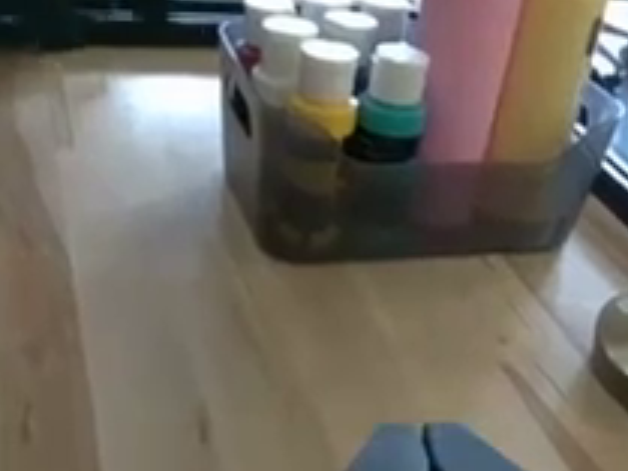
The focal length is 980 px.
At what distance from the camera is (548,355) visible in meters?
0.448

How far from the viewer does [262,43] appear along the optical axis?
0.487 metres

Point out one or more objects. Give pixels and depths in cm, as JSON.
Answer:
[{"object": "grey tray", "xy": [413, 187], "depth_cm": 48.4}]

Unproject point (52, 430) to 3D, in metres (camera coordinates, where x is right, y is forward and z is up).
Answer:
(-0.098, 0.365, -0.074)

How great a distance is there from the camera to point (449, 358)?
1.432ft

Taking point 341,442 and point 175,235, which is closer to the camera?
point 341,442

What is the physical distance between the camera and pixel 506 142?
0.513m

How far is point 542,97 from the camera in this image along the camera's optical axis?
504mm

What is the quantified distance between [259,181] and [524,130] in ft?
0.466

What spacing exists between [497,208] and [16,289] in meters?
0.241

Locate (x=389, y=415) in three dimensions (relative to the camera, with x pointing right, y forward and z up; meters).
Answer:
(0.031, 0.396, -0.074)

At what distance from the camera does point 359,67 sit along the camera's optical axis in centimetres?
49.3

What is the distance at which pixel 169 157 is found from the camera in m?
0.580

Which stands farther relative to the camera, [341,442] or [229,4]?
[229,4]

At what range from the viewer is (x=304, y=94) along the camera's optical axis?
464 millimetres

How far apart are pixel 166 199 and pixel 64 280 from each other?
98mm

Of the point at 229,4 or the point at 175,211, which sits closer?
the point at 175,211

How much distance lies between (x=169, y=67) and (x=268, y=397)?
0.370m
